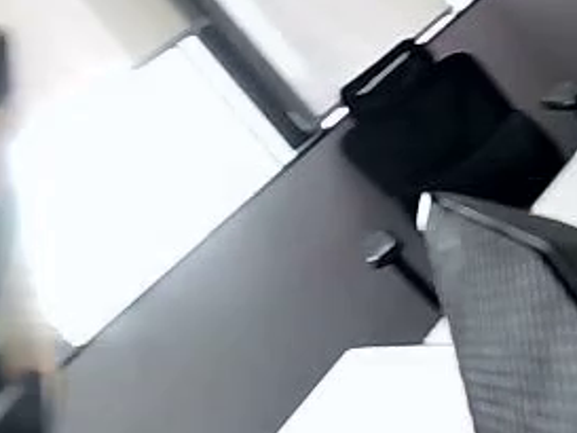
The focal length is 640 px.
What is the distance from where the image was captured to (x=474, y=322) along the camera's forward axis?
8.7cm

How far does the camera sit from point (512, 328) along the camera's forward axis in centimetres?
7.8

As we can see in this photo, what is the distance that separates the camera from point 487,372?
84 mm

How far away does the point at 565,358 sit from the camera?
0.069 m

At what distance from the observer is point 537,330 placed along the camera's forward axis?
7.3cm
